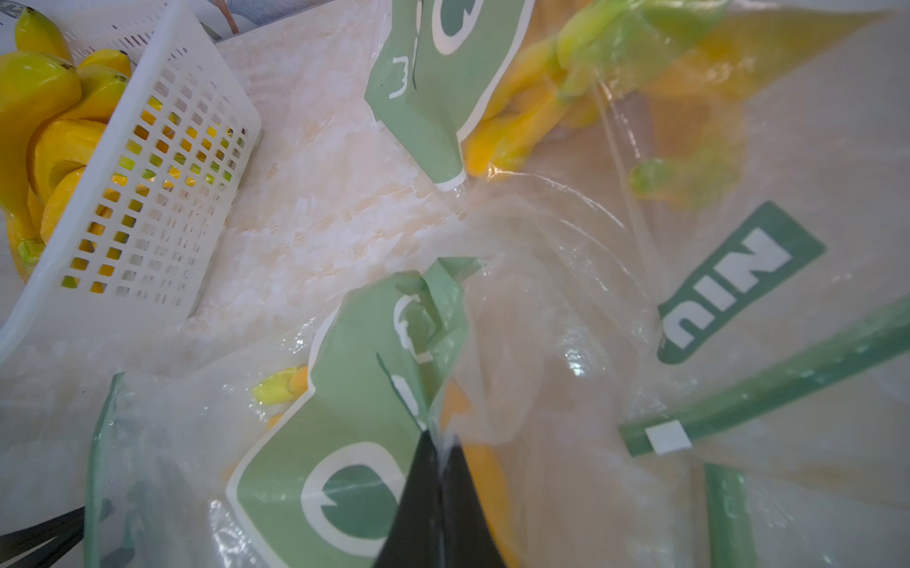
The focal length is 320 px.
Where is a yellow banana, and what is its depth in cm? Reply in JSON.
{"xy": [102, 81], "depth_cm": 23.9}
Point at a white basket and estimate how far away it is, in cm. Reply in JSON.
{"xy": [137, 267], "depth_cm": 21.6}
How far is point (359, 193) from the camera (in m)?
0.245
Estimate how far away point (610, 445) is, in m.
0.152
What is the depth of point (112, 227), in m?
0.196
